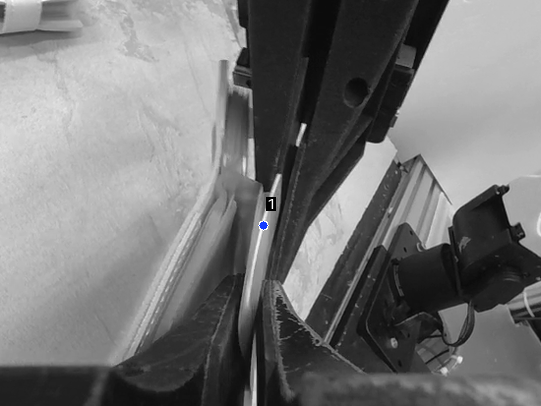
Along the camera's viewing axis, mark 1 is 140 millimetres out.
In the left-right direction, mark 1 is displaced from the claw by 4 millimetres right.
